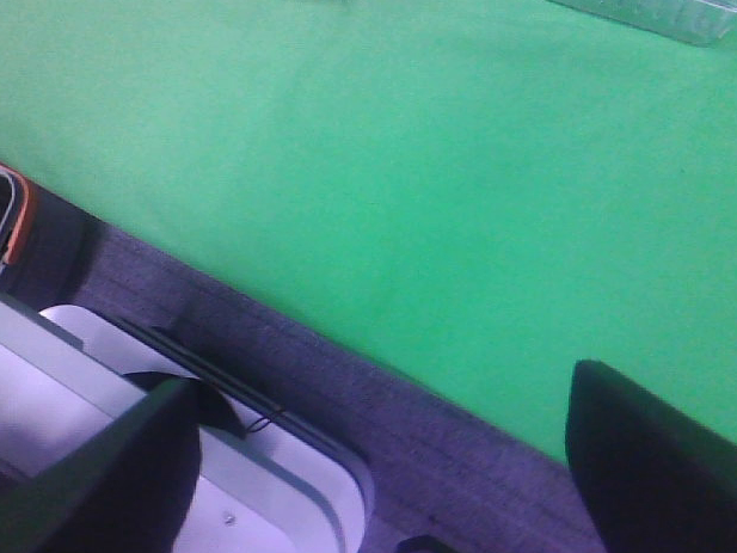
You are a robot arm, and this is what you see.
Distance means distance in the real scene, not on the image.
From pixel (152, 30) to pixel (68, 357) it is 315 millimetres.
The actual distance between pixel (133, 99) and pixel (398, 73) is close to 164 millimetres.
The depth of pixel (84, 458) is 88 millimetres.
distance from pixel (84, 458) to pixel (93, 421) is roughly 474 millimetres
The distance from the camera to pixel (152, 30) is 374 millimetres.
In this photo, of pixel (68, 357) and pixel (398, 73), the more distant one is pixel (68, 357).
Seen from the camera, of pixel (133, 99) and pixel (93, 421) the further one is pixel (93, 421).
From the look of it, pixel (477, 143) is 337 millimetres from the camera.
